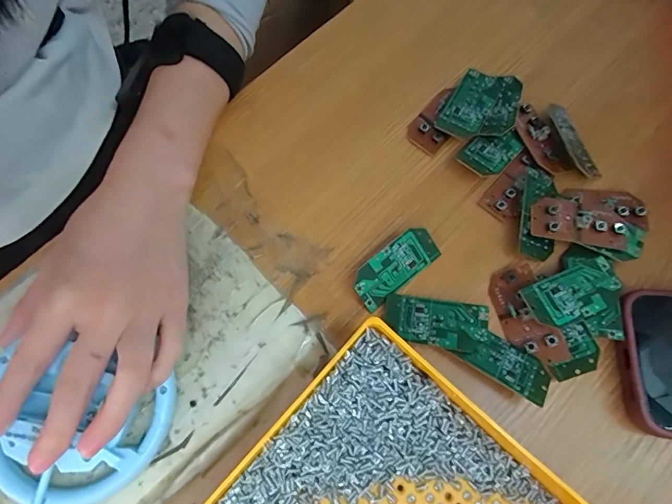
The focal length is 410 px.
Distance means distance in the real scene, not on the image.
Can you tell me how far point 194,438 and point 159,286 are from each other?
0.291 ft

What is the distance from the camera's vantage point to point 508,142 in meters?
0.287

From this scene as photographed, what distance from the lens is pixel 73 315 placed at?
20.3cm

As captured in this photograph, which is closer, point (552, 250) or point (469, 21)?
point (552, 250)

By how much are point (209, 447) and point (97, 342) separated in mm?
85

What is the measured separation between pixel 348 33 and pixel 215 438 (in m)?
0.327

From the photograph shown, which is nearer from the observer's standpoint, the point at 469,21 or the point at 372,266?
the point at 372,266

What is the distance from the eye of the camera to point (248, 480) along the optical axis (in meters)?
0.208

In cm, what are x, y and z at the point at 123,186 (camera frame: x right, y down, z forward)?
(-12.3, -3.8, 23.7)

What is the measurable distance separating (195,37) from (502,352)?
0.888ft

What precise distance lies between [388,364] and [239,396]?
91 mm

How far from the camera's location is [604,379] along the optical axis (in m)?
0.248

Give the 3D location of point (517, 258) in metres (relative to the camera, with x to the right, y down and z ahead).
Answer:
(0.118, 0.004, 0.265)

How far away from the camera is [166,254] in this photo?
0.240 metres

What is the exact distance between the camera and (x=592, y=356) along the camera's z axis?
0.235 m

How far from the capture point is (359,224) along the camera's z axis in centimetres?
28.1

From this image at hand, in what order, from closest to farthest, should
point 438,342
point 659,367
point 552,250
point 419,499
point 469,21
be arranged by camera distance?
point 419,499 < point 438,342 < point 552,250 < point 659,367 < point 469,21

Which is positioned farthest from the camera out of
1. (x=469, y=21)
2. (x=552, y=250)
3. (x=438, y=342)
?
(x=469, y=21)

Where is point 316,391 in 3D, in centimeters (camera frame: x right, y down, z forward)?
(-1.0, 7.4, 21.6)

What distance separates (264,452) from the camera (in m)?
0.211

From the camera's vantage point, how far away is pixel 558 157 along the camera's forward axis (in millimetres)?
286

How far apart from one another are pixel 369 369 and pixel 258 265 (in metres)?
0.100

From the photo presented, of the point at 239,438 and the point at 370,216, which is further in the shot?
the point at 370,216
